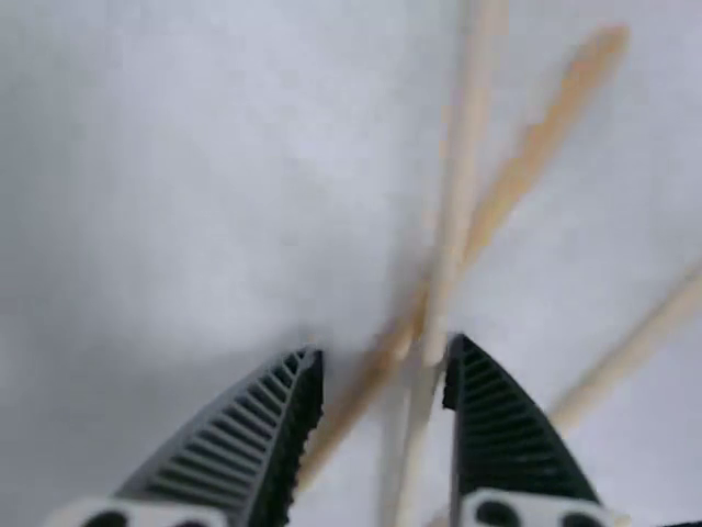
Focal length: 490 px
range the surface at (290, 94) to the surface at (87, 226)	51 mm
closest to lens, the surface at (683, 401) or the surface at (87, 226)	the surface at (87, 226)
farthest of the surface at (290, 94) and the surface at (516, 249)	the surface at (516, 249)
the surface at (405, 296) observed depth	123 mm
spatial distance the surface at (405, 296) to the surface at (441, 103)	47 mm
